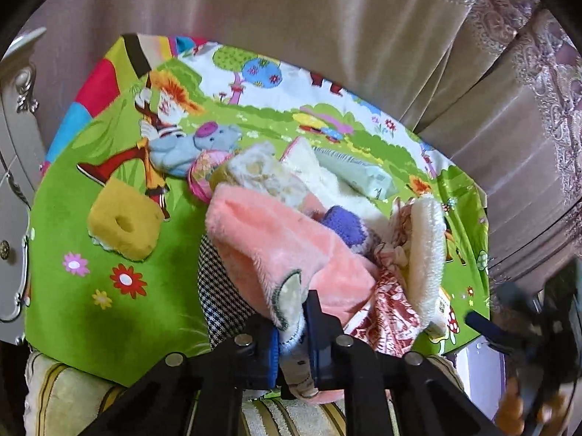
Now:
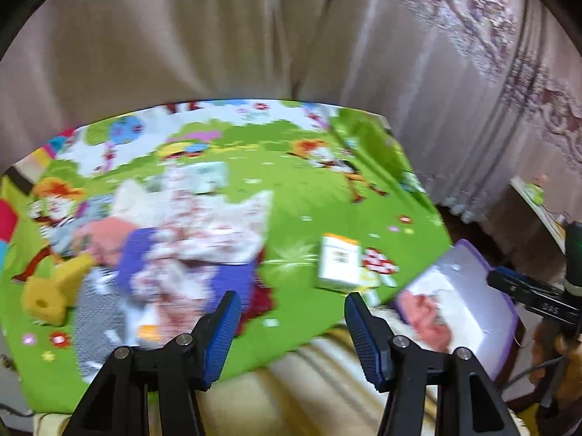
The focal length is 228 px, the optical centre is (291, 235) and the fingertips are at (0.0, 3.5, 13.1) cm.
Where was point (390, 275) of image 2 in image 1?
[454, 334]
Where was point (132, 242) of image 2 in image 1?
[343, 226]
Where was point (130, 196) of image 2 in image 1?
[308, 159]
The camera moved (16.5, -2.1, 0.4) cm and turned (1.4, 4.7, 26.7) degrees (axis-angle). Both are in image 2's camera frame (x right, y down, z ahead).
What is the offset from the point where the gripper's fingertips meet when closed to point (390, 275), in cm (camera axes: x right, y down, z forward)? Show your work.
In image 1: (454, 334)
Lens distortion: too large to triangulate
Depth by eye ≈ 31.7 cm
Right of the camera ≈ 15.0 cm
Down from the camera ≈ 6.1 cm
From the fingertips = (right, down, depth) − fingertips = (15.0, 6.1, 31.7) − (0.0, 3.5, 13.1) = (15.0, 2.6, 18.6) cm
Between the fingers? no
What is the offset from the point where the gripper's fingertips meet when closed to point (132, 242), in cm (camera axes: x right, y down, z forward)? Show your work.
In image 1: (343, 226)
Lens distortion: too large to triangulate
Depth by eye ≈ 17.9 cm
Right of the camera ≈ -15.2 cm
Down from the camera ≈ 0.7 cm
From the fingertips = (right, down, depth) − fingertips = (-15.2, 0.7, 17.9) − (0.0, 3.5, 13.1) = (-15.2, -2.8, 4.8) cm
Between the fingers? no
